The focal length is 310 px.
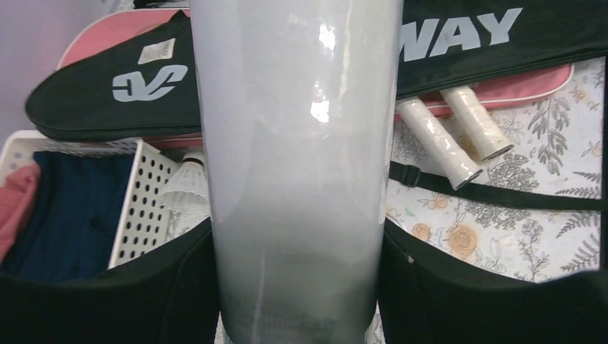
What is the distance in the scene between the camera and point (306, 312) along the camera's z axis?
9.1 cm

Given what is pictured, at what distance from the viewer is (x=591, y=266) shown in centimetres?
27.9

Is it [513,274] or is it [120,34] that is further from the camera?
[120,34]

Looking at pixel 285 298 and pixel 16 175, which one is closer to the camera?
pixel 285 298

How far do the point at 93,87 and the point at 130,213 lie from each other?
21.1 centimetres

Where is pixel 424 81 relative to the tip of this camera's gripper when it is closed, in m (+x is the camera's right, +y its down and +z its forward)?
(0.125, -0.116, 0.168)

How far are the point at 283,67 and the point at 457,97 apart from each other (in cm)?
29.8

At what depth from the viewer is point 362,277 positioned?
9.5 cm

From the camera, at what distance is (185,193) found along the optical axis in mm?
398

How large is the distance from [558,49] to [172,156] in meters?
0.459

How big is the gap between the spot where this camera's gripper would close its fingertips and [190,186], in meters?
0.238

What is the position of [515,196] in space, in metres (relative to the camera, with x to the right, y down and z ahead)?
(0.209, 0.021, 0.304)

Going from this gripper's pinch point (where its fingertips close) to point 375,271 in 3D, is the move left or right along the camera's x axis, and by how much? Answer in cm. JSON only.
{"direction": "right", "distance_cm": 2.5}

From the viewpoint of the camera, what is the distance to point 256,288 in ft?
0.295

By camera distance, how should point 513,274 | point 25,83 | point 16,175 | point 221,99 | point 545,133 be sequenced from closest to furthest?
point 221,99, point 513,274, point 545,133, point 16,175, point 25,83

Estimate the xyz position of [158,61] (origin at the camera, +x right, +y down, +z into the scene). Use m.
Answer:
(-0.207, -0.160, 0.429)

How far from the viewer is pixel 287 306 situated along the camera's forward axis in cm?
9.0

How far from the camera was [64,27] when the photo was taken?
1.609 ft

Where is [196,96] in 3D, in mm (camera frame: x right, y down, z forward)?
(-137, -99, 384)

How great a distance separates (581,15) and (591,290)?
0.413 metres

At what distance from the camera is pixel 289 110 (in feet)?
0.243

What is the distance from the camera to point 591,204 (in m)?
0.289

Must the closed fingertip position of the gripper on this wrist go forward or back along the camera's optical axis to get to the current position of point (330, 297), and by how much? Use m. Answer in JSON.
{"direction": "back", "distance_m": 0.059}

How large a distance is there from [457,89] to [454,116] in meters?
0.039

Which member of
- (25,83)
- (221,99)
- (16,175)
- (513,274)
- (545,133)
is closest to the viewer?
(221,99)

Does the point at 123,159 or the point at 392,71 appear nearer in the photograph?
the point at 392,71

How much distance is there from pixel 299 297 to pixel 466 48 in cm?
33.0
